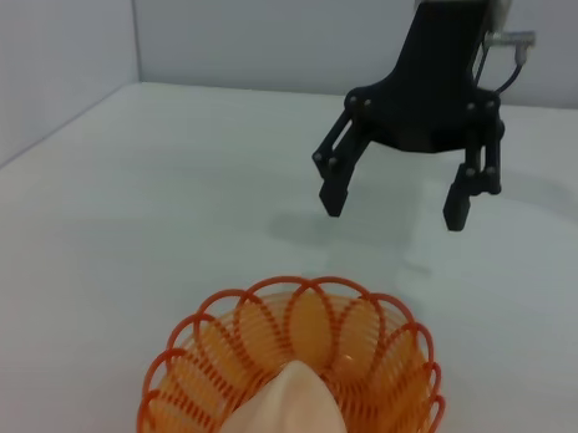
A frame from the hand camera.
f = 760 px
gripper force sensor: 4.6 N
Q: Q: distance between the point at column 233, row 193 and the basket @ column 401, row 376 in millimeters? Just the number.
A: 307
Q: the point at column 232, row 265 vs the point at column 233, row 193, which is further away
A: point at column 233, row 193
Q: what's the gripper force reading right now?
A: 4.6 N
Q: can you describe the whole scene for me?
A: an orange basket with a looped, scalloped rim sits at the bottom of the view with a smooth, pale, pointed object in it. a black two-fingered gripper reaches in from the top with its fingers open and nothing between them. the surface around them is plain white, with a pale wall or panel behind.
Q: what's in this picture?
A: a black robot gripper is hanging over a white surface, with an orange scalloped-edge basket holding a pale, pointed object in front.
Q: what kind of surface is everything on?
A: a plain white surface
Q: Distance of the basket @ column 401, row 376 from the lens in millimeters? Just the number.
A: 410
